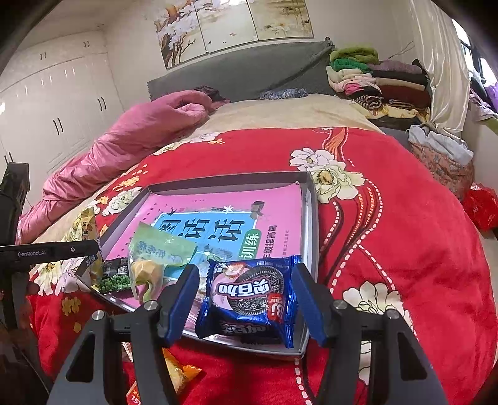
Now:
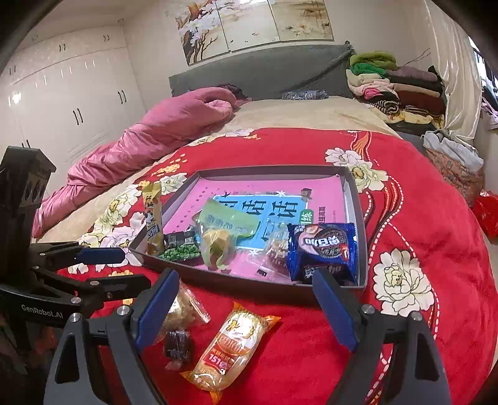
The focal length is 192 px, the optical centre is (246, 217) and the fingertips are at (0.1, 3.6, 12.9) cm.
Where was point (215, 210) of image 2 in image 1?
[148, 235]
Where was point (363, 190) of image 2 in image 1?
[330, 200]
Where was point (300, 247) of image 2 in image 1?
[211, 297]
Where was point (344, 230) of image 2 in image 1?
[280, 270]
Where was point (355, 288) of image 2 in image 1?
[288, 355]
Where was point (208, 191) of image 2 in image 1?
[156, 208]
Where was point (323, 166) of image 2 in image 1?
[283, 172]
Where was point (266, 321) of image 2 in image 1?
[182, 373]
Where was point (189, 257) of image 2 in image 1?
[122, 288]
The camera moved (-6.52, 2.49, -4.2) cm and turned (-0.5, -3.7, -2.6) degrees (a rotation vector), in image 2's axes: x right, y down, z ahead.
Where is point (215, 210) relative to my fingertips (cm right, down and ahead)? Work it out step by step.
Match in image 1: (148, 235)
Lens distortion: too large to triangulate
Estimated depth ≈ 26.2 cm
Right of the camera ≈ -4.4 cm
Down from the camera ≈ -1.1 cm
From the fingertips = (right, down, depth) - fingertips = (-4.4, -1.1, 26.2) - (0.1, 3.6, 12.9) = (-4.5, -4.7, 13.3) cm
Between the fingers? no
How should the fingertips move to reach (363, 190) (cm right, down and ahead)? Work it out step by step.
Match in image 1: (330, 200)
Lens distortion: too large to triangulate
Estimated depth ≈ 27.1 cm
Right of the camera ≈ 19.2 cm
Down from the camera ≈ -4.5 cm
From the fingertips = (right, down, depth) - fingertips = (19.2, -4.5, 27.1) - (0.1, 3.6, 12.9) = (19.1, -8.1, 14.2) cm
Between the fingers? no
